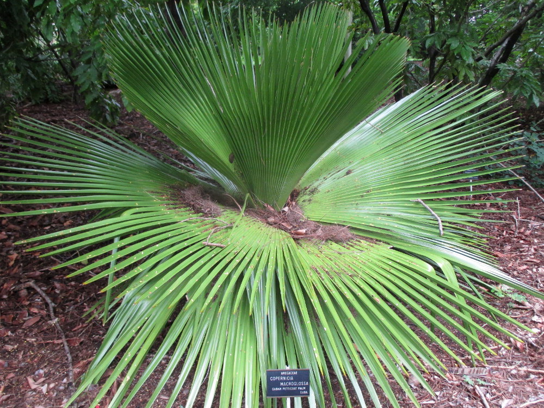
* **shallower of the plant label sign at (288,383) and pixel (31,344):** The plant label sign at (288,383).
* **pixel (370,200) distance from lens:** 2.21 meters.
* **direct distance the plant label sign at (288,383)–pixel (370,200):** 0.92 meters.
